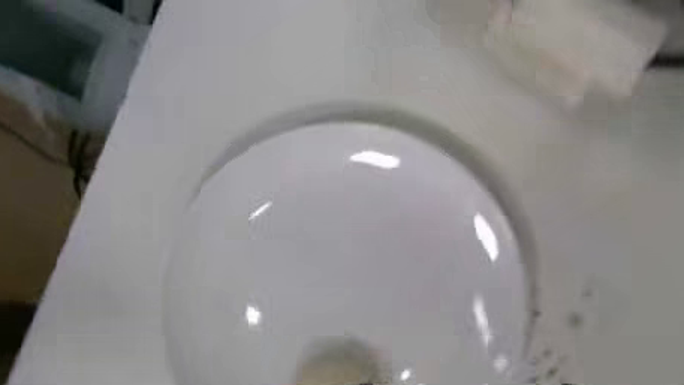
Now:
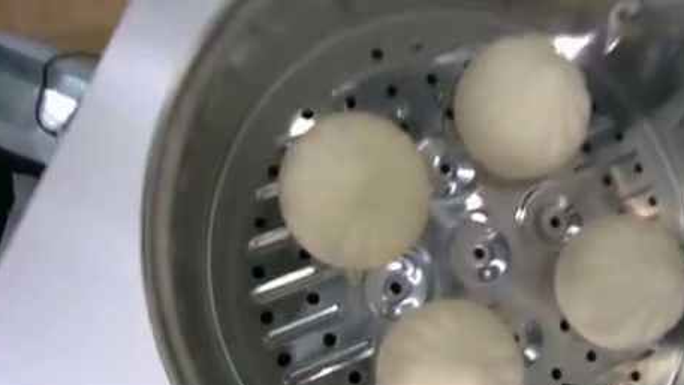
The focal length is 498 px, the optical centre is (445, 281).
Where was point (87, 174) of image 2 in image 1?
out of view
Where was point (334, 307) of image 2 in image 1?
out of view
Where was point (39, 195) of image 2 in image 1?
out of view
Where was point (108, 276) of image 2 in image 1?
out of view
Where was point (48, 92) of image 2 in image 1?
out of view
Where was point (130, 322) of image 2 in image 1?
out of view
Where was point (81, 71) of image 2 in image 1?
out of view
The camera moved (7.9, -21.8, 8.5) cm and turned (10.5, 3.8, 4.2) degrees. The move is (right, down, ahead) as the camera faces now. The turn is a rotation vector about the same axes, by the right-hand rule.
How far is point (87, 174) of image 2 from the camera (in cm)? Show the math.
Match in image 1: out of view, so can't triangulate
Depth by eye ≈ 37.8 cm
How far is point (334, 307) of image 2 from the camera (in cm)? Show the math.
Match in image 1: out of view, so can't triangulate
Depth by eye ≈ 26.2 cm
